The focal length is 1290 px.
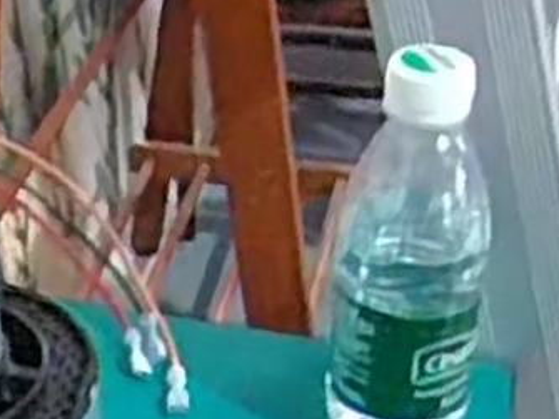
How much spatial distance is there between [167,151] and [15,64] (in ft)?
1.27

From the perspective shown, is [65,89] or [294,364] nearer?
[294,364]

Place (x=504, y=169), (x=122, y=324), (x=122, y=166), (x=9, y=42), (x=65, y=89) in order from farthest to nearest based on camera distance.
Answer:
(x=122, y=166) → (x=65, y=89) → (x=9, y=42) → (x=504, y=169) → (x=122, y=324)

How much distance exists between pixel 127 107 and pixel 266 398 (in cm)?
133.3

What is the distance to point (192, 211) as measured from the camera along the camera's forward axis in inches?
81.21

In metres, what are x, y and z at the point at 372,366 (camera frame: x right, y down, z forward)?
(0.037, 0.063, 0.520)

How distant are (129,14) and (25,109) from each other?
232 millimetres

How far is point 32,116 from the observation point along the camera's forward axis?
1684 millimetres

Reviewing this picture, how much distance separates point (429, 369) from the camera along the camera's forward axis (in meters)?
0.51

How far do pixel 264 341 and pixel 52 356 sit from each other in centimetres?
11.5

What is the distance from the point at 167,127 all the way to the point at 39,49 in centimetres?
49.0

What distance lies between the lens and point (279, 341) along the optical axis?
60.5cm

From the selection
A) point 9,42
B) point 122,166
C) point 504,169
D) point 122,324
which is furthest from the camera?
point 122,166

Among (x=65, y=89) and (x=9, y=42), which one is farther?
(x=65, y=89)

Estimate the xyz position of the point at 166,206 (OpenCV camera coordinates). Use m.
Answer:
(-0.179, -0.005, 2.029)

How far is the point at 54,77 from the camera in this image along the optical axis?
1.65 meters

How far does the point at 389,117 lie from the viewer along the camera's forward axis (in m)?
0.48

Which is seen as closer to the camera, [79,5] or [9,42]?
[9,42]

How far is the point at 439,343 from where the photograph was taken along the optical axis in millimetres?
508

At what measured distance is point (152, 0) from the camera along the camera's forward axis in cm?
177.9

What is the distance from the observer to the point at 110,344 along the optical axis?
586 millimetres

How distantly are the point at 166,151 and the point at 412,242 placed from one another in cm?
139.0

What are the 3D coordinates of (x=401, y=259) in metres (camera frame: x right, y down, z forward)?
(0.052, 0.021, 0.549)
